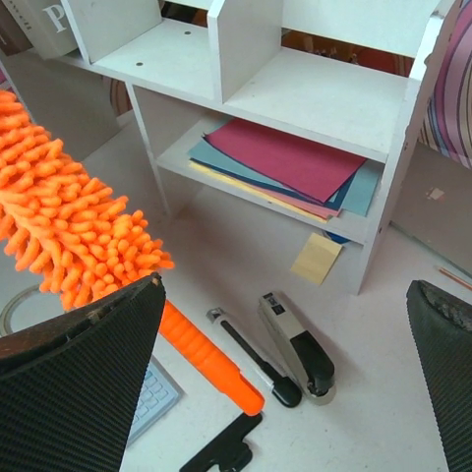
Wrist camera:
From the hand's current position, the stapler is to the right.
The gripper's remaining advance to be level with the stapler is 3 in.
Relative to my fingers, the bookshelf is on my left.
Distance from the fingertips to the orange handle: 7 in.
